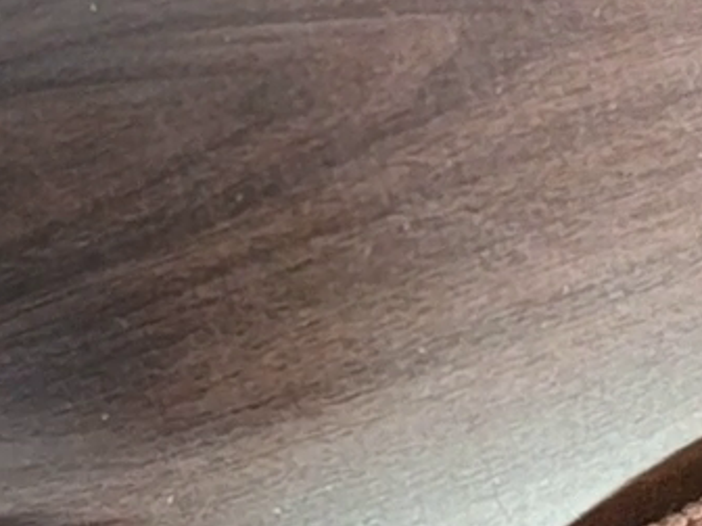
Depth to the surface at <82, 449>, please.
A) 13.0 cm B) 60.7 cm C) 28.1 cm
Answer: A)
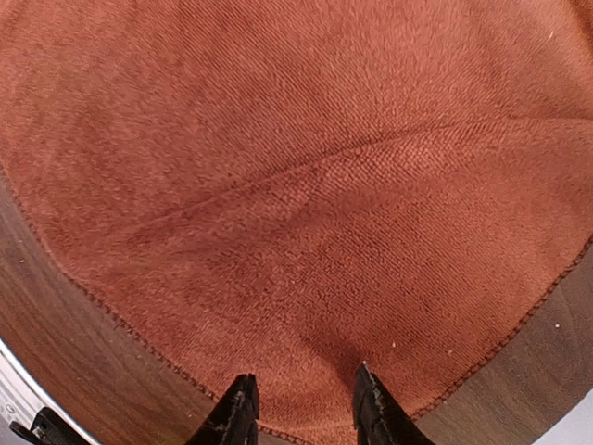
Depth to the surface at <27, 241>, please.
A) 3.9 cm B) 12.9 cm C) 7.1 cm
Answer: B)
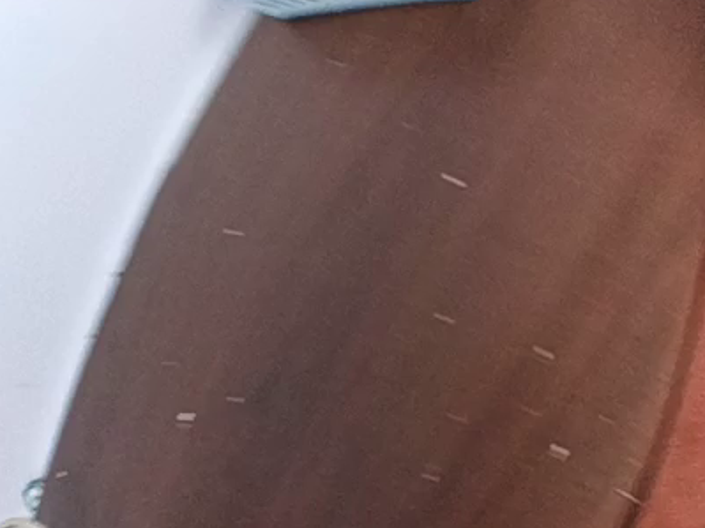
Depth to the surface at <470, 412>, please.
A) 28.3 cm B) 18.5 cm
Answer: A)
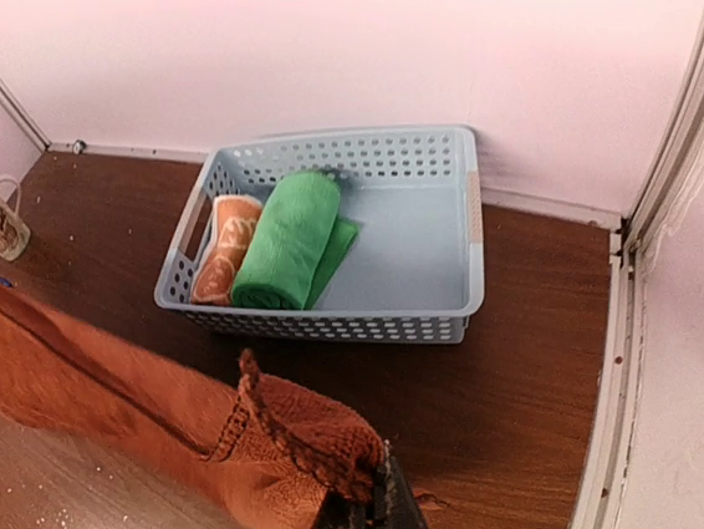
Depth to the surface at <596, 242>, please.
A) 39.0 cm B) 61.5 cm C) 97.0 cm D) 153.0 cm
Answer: A)
